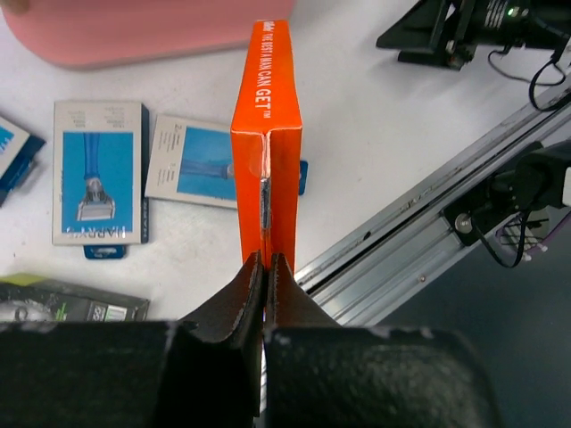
What depth would a depth sensor at the camera report for the surface at 403,135 in centimetres? Answer in JSON.

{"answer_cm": 53}

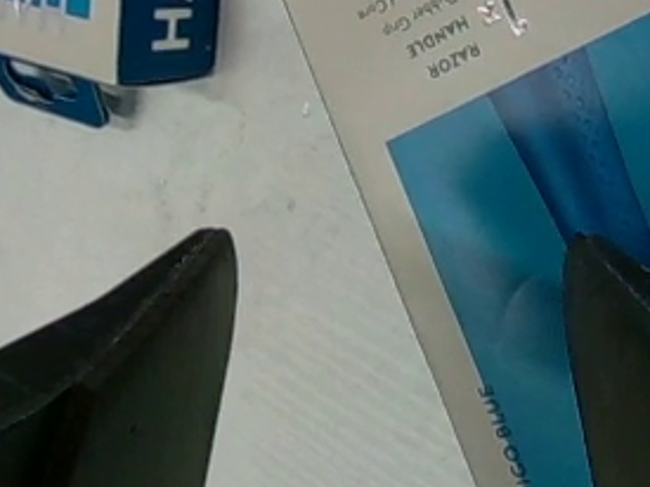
What depth would a depth sensor at the camera report for the surface at 249,244 in centimetres? Answer in JSON.

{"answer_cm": 26}

